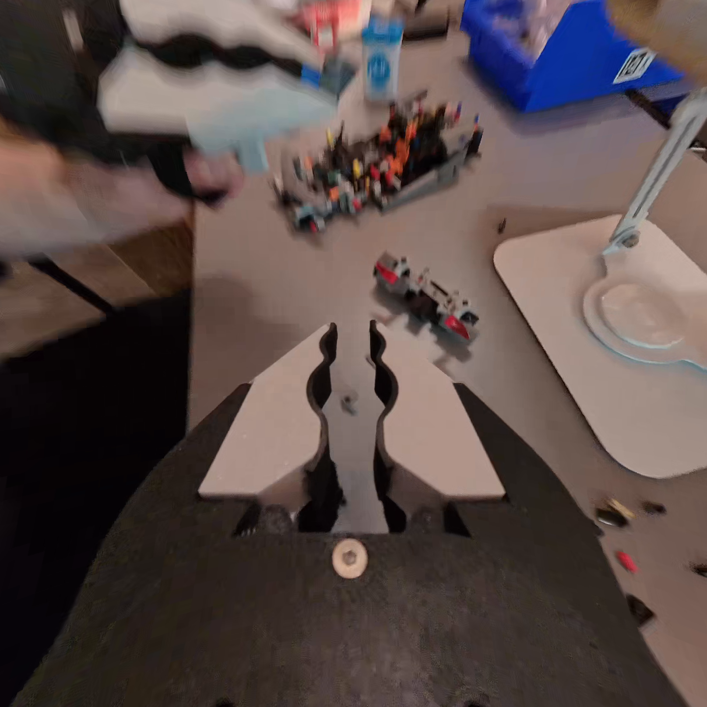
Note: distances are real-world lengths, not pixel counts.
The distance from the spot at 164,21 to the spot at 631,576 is 38 cm.
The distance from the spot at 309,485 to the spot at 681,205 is 46 cm.
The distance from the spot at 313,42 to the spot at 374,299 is 55 cm.
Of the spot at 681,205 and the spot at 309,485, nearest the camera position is the spot at 309,485.
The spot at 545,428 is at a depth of 22 cm.
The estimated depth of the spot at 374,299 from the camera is 28 cm.
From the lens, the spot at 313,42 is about 52 cm away.
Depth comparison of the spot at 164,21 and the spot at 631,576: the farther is the spot at 631,576.
